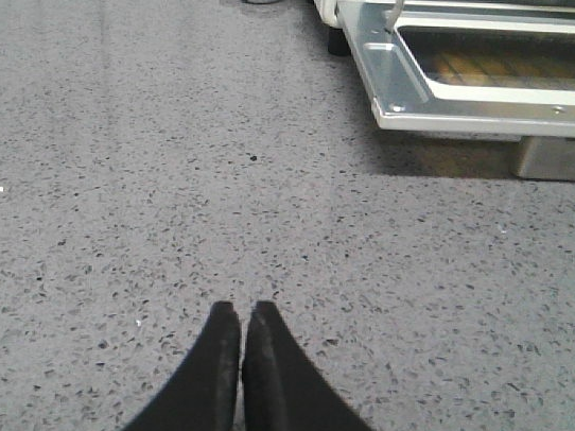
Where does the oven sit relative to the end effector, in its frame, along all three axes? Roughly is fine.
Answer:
right by 17 cm; up by 5 cm; forward by 25 cm
